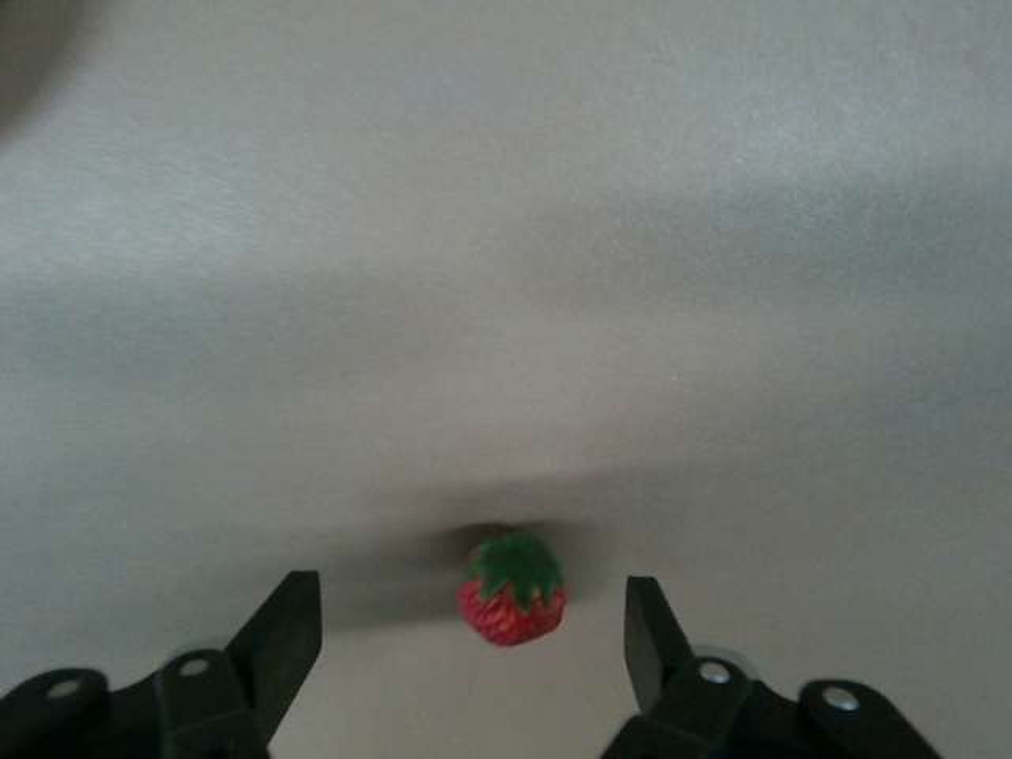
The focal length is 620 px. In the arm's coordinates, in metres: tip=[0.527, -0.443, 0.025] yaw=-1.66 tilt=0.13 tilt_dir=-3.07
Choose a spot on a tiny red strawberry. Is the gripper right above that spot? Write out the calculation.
Tiny red strawberry: pixel (513, 589)
Where the gripper would land: (473, 598)
Gap right in the image ~ 0.012 m
Gap up in the image ~ 0.003 m
Image right, in the arm's axes = (cos(yaw), sin(yaw)) = (cos(-1.66), sin(-1.66)) = (-0.089, -0.996)
Image up, in the arm's axes = (-sin(yaw), cos(yaw)) = (0.996, -0.089)
Move = gap right * image right + gap up * image up = 0.012 * (-0.089, -0.996) + 0.003 * (0.996, -0.089) = (0.002, -0.012) m
Target = tip + move = (0.527, -0.443) + (0.002, -0.012) = (0.529, -0.455) m
Length of the move = sqrt(0.002**2 + (-0.012)**2) = 0.012 m
Lined up (within 0.02 m)? 0.012 < 0.02, so yes
